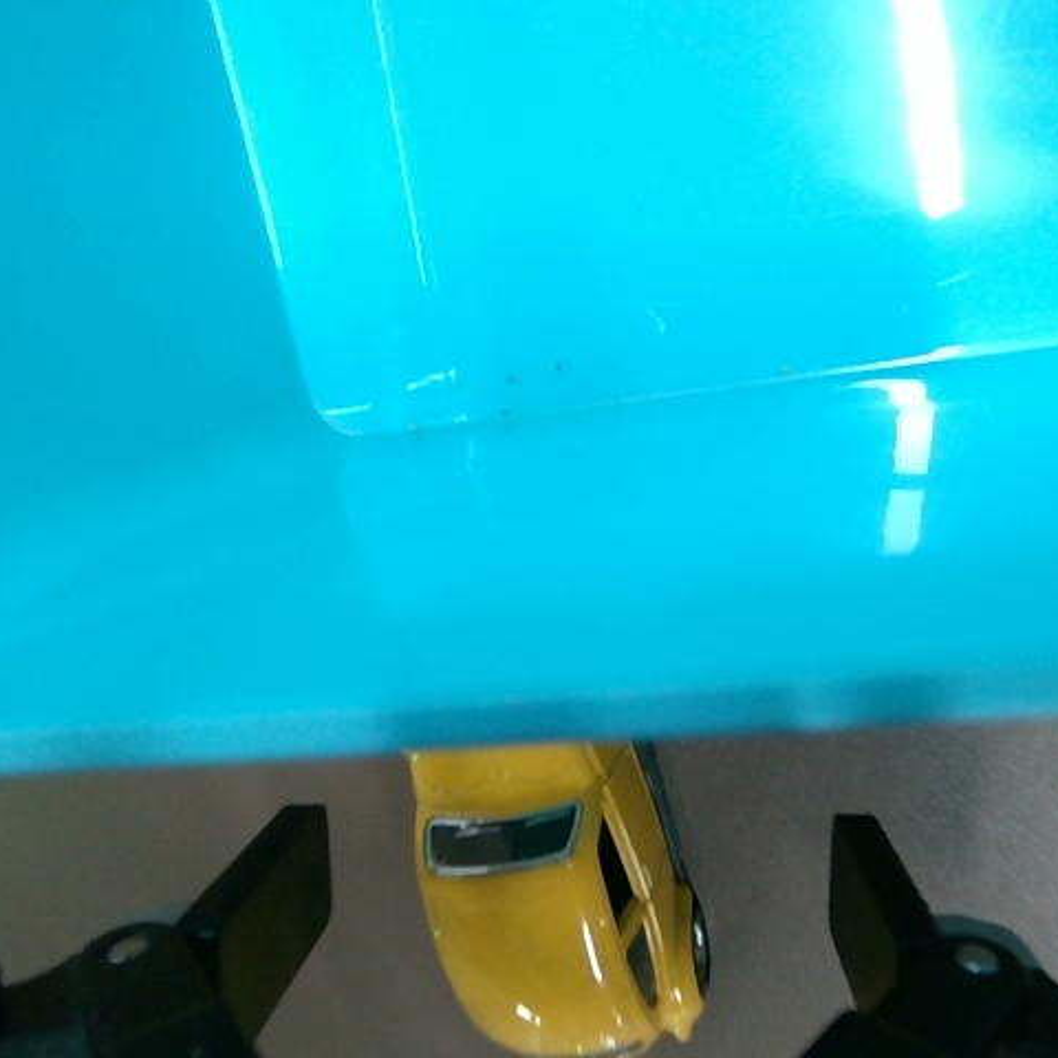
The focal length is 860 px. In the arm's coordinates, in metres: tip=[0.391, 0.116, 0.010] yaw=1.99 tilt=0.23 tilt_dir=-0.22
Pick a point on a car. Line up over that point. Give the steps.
Car: pixel (519, 970)
Going straight down, the gripper lands at: (581, 861)
Error right in the picture: about -0.009 m
Error up in the picture: about -0.013 m
Picture right, in the arm's axes = (cos(yaw), sin(yaw)) = (cos(1.99), sin(1.99)) = (-0.407, 0.913)
Picture up, in the arm's axes = (-sin(yaw), cos(yaw)) = (-0.913, -0.407)
Move = error right * picture right + error up * picture up = -0.009 * (-0.407, 0.913) + (-0.013) * (-0.913, -0.407) = (0.016, -0.003) m
Target = tip + move = (0.391, 0.116) + (0.016, -0.003) = (0.407, 0.113) m
Length of the move = sqrt(0.016^2 + (-0.003)^2) = 0.016 m
Lined up to begin with (within 0.02 m)? 0.016 < 0.02, so yes
